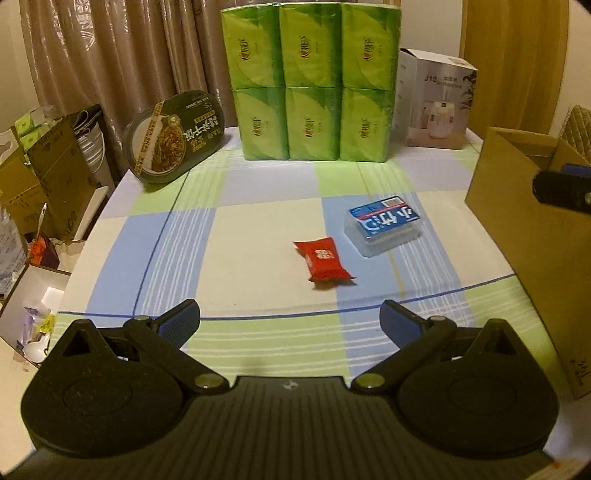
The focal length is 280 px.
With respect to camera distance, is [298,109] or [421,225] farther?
[298,109]

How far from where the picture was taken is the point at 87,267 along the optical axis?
11.67 inches

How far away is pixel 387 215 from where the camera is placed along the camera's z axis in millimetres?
298

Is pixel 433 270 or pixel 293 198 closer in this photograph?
pixel 433 270

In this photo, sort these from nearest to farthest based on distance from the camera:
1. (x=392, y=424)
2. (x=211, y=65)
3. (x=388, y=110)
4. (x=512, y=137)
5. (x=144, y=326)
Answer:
(x=392, y=424)
(x=144, y=326)
(x=512, y=137)
(x=388, y=110)
(x=211, y=65)

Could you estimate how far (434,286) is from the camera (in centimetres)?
26.4

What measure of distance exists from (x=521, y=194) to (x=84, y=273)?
55.4 centimetres

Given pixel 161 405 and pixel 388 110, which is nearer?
pixel 161 405

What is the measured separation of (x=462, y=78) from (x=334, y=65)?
10.03 inches

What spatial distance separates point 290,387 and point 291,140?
1.352ft

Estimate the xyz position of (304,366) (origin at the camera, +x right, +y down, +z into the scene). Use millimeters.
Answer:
(12, 112, 217)

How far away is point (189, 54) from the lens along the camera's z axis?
0.999 meters

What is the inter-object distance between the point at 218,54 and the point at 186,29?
0.667 feet

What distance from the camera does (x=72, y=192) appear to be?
84.6 centimetres

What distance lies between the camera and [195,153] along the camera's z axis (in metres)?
0.446

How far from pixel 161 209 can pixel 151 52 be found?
110.1cm

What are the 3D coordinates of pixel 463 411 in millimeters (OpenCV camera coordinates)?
(38, 39, 43)

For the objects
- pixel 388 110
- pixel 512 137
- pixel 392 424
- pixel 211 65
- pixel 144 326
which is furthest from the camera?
pixel 211 65

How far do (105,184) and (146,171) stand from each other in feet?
3.551

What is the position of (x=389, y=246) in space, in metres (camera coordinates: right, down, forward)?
(0.111, 0.013, 0.299)

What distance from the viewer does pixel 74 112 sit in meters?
1.101

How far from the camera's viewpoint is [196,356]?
22.3 cm

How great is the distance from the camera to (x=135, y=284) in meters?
0.280
